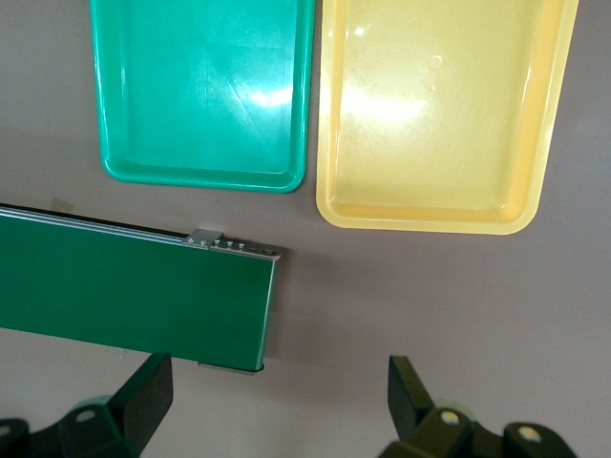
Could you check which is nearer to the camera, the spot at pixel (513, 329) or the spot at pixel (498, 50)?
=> the spot at pixel (498, 50)
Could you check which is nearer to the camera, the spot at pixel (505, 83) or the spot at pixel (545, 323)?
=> the spot at pixel (505, 83)
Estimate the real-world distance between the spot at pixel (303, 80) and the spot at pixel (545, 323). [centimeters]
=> 45.4cm
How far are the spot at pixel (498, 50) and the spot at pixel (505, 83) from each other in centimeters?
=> 3.8cm
